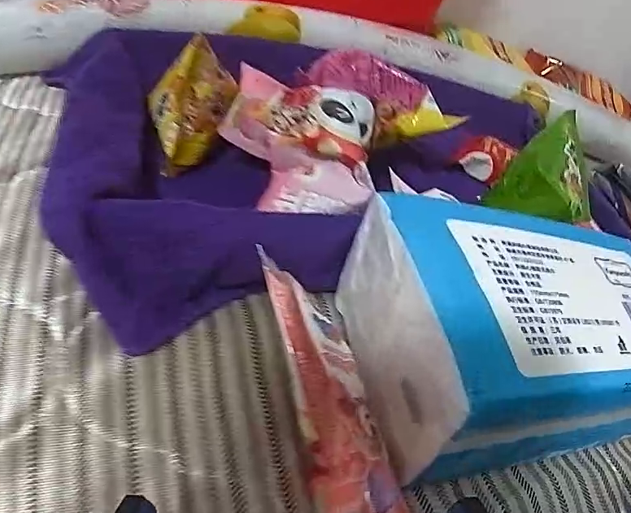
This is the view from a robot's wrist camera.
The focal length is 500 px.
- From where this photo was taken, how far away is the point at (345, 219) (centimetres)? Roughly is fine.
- 19cm
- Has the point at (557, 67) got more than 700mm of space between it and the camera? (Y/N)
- N
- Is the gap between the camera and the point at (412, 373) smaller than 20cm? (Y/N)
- Y
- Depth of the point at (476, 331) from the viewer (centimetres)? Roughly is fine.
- 14cm
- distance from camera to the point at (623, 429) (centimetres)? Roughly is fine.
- 18cm
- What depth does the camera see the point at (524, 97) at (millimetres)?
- 412mm
